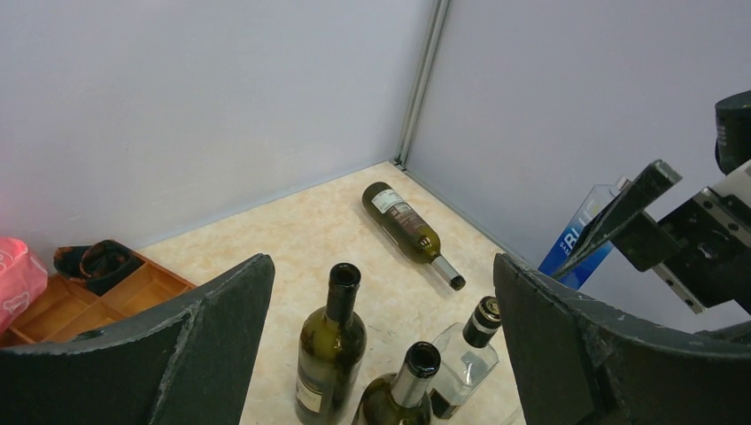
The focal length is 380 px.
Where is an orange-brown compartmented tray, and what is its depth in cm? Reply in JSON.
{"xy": [69, 312], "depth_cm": 56.8}
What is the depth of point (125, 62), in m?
0.520
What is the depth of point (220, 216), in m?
0.787
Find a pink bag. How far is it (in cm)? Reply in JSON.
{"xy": [22, 267], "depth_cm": 50.2}
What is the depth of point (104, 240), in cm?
60.6
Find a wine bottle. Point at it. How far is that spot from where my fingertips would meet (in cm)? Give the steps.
Where the fingertips would meet: pixel (381, 262), depth ≈ 14.9 cm
Wine bottle: pixel (413, 235), depth ≈ 75.8 cm
Forward = object depth - fingertip depth = 75.8 - 14.9 = 60.9 cm
Right of the fingertips ≈ 6.2 cm
Down from the fingertips ≈ 2.5 cm
Distance = √(forward² + right² + down²) = √(60.9² + 6.2² + 2.5²) = 61.3 cm
